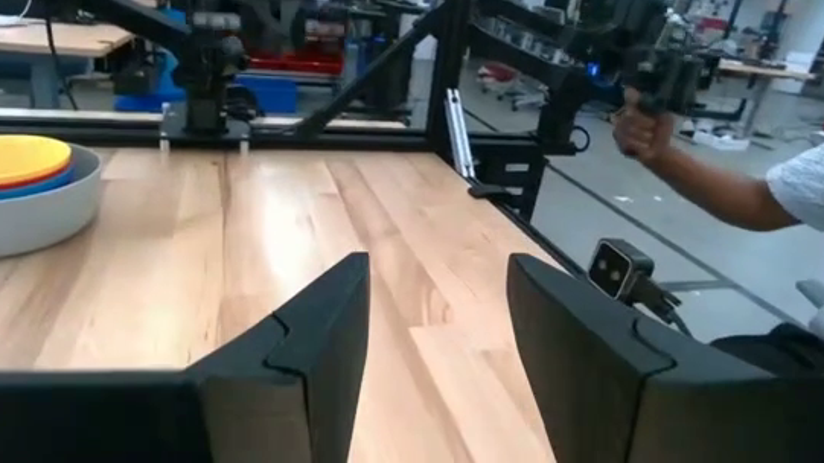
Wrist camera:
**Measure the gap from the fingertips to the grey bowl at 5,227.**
approx. 17.2 inches

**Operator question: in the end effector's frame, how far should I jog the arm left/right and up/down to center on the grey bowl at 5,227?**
left: 13.0 inches; down: 4.2 inches

